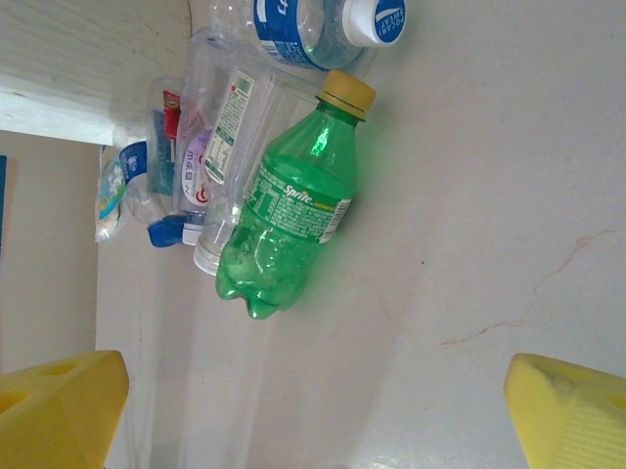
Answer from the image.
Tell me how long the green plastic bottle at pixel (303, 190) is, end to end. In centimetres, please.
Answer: Best guess, 15.6 centimetres.
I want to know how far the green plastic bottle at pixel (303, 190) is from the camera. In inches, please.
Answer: I'd estimate 8.4 inches.
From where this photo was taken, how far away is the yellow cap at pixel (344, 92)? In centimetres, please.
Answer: I'd estimate 20.8 centimetres.
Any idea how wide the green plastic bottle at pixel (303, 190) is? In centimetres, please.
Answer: The green plastic bottle at pixel (303, 190): about 5.5 centimetres.
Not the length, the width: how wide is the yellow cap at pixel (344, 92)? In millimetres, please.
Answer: About 17 millimetres across.
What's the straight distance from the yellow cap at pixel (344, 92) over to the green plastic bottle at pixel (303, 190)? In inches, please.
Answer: It comes to 2.3 inches.
